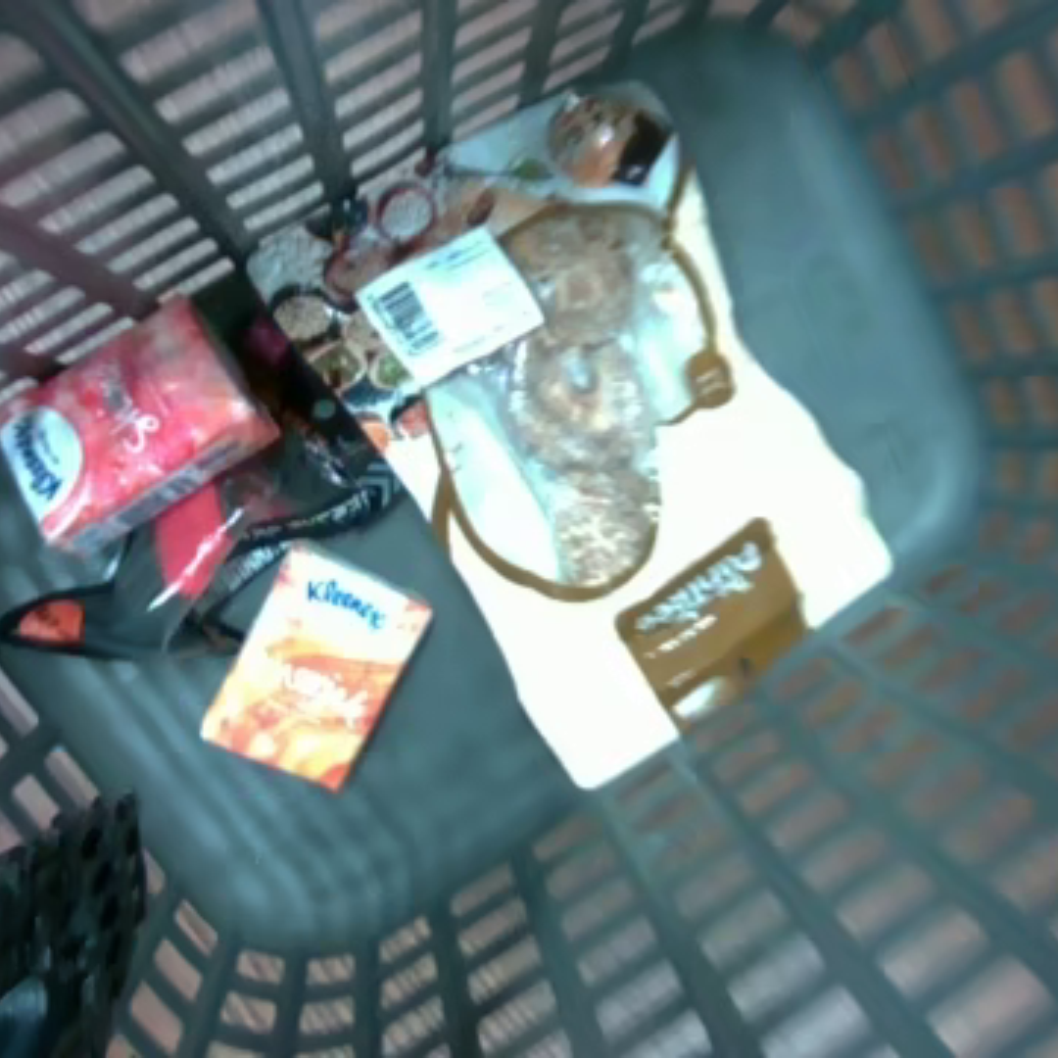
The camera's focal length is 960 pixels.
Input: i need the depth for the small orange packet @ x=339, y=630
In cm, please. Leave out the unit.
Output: 32.1
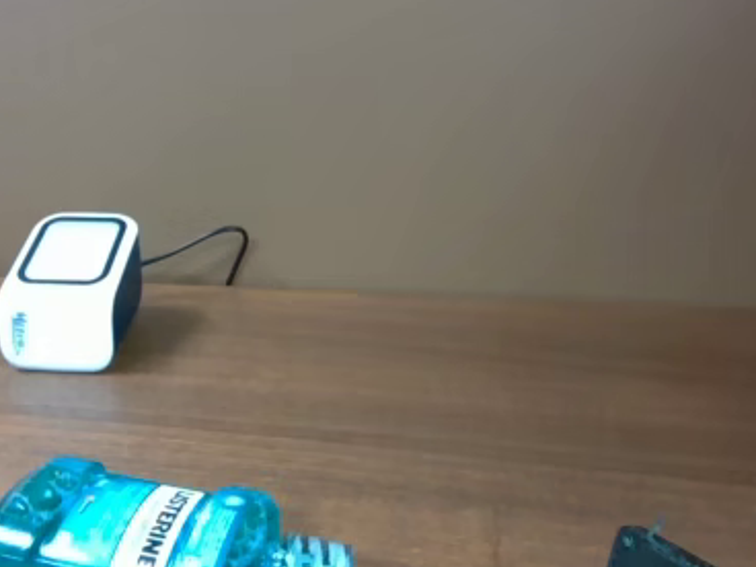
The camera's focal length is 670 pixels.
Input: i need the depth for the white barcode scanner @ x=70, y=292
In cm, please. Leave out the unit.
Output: 48.3
